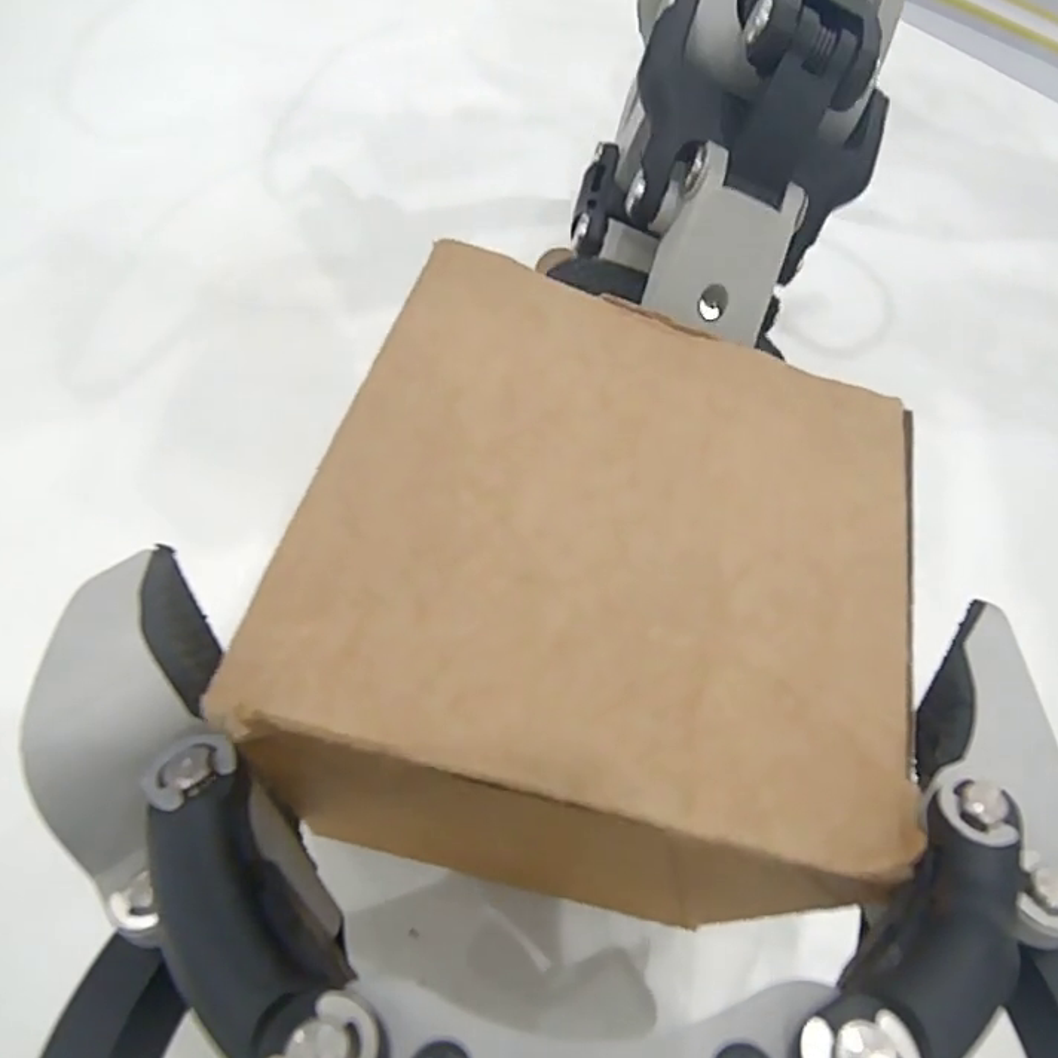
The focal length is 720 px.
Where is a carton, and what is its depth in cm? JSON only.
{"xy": [598, 584], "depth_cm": 9.0}
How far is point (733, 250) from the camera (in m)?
0.125
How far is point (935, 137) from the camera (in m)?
0.376
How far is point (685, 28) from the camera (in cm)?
12.3
